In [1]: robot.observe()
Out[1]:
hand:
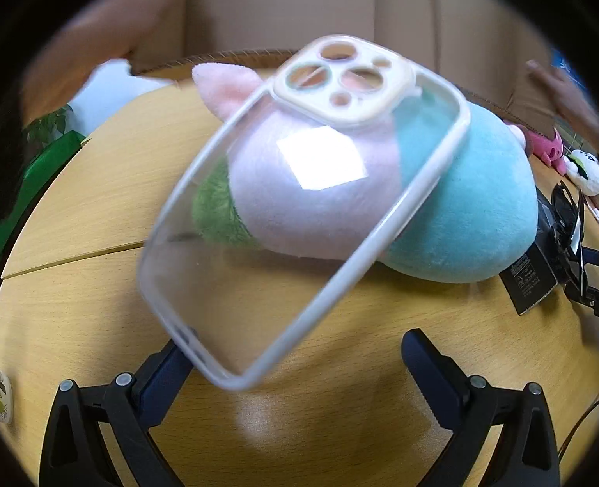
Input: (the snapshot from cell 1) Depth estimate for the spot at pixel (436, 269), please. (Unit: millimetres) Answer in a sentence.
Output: The depth is 94 mm.
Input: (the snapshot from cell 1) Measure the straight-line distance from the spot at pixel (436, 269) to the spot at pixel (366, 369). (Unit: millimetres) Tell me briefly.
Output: Approximately 55 mm.
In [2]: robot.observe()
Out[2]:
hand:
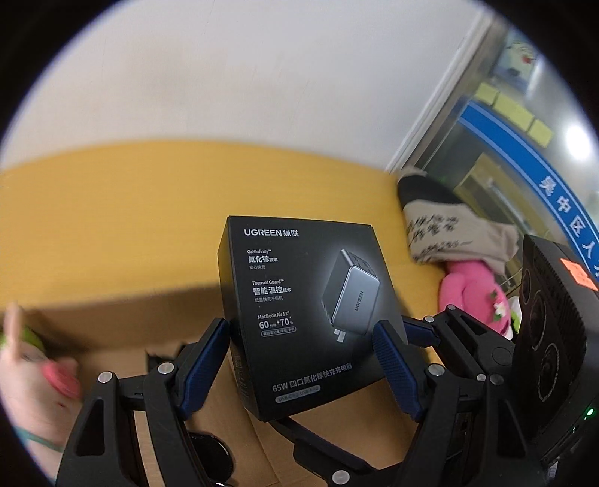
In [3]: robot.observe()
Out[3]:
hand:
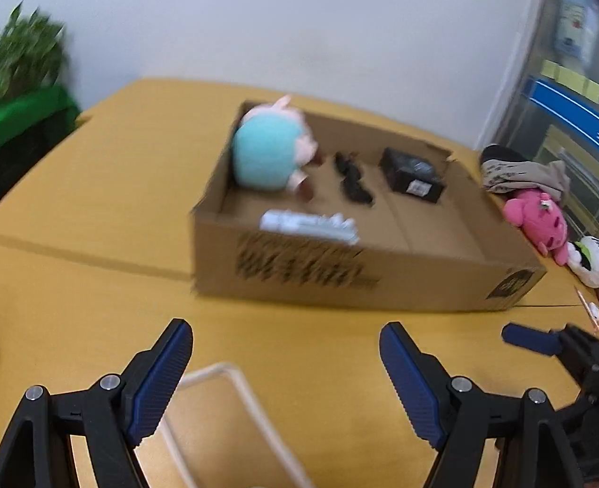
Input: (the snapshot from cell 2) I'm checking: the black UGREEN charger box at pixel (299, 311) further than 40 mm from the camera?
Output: yes
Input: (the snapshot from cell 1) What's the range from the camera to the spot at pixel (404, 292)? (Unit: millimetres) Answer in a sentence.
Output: That's 118 mm.
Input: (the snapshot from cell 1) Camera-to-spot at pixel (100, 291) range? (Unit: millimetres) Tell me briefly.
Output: 115 mm from the camera.
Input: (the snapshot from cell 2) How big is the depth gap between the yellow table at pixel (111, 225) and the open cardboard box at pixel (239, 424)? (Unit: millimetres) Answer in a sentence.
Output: Depth difference is 73 mm.
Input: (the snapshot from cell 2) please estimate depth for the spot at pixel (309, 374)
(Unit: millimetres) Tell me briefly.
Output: 92 mm.
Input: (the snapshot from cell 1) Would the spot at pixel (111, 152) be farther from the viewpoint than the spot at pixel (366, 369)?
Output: yes
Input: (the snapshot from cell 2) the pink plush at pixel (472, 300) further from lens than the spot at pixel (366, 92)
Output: no
